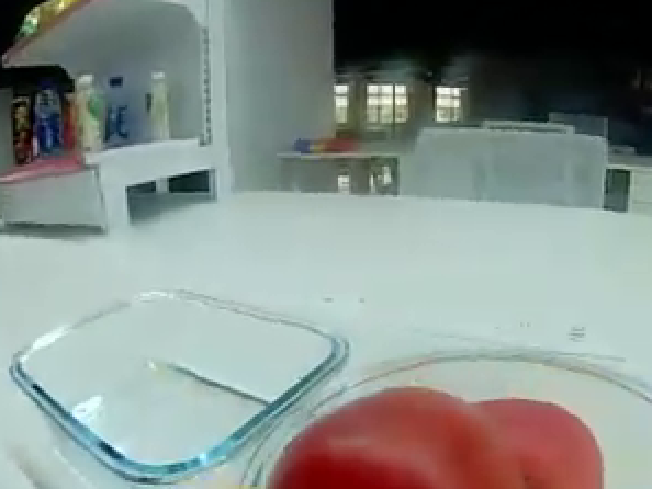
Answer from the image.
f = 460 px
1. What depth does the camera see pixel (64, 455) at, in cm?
Approximately 23.6 cm
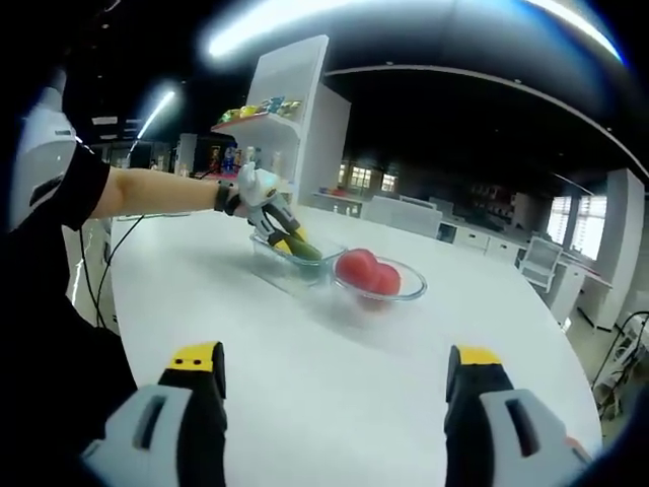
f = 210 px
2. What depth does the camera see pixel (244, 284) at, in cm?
Approximately 35.9 cm
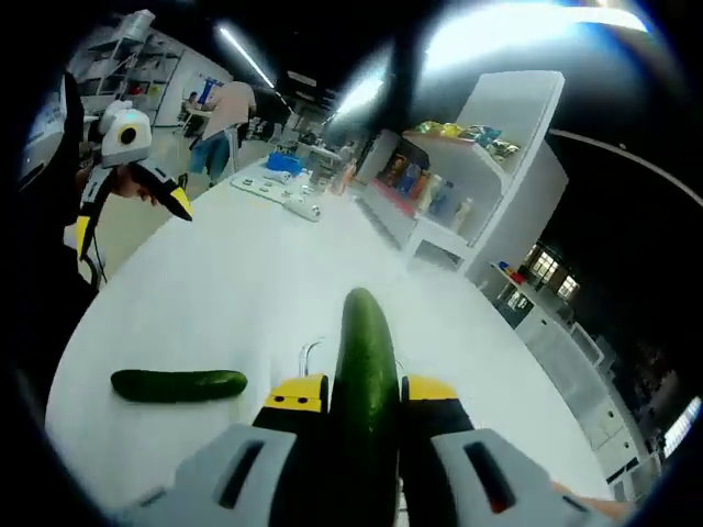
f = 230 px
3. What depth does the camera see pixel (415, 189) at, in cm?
Approximately 106.4 cm
